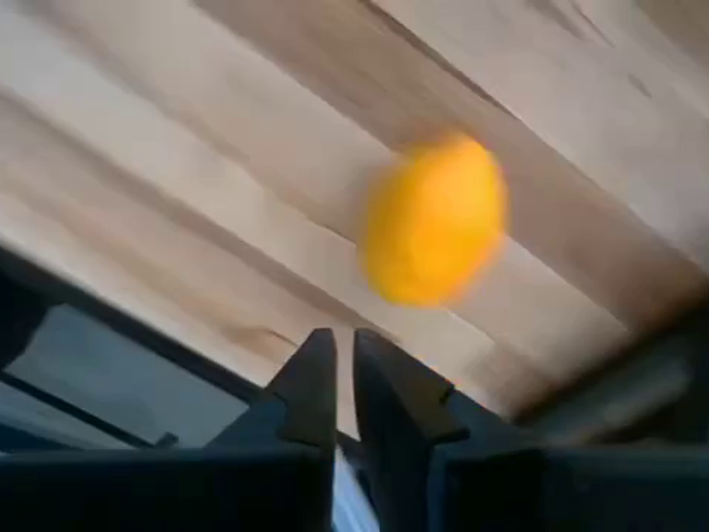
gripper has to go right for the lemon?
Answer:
yes
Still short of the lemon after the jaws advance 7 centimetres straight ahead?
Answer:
yes
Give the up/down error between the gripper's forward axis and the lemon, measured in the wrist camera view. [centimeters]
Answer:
0.4 centimetres up.
